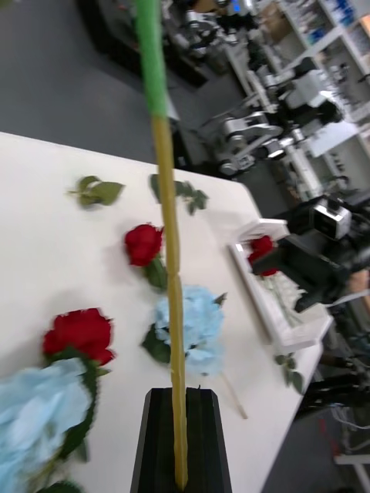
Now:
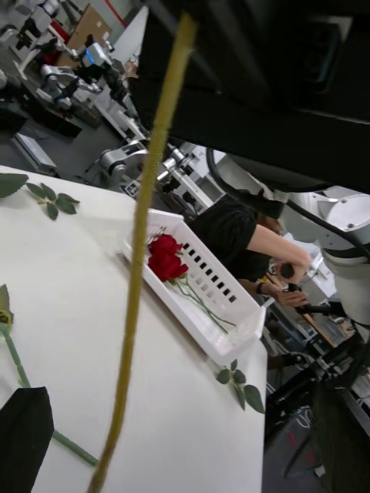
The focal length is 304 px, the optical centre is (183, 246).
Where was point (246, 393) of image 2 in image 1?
[293, 376]
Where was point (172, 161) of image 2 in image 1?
[290, 140]
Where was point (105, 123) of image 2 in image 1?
[230, 71]
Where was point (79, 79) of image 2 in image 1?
[219, 29]
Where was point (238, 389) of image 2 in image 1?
[288, 372]
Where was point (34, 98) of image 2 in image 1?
[172, 45]
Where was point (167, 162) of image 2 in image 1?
[284, 140]
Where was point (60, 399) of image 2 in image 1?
hidden
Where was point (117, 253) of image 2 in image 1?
[227, 245]
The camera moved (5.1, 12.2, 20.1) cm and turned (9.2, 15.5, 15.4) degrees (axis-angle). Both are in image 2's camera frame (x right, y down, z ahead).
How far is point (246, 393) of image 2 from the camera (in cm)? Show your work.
In image 1: (293, 376)
Lens distortion: small
Without the rotation = (293, 376) rotated by (-9.2, -15.5, -15.4) degrees = (248, 401)
Parallax in y = 401 − 393 = 8 px, too small to triangulate
Depth ≈ 63.4 cm
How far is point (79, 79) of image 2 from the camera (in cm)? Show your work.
In image 1: (219, 29)
Lens distortion: too large to triangulate
Depth ≈ 340.5 cm
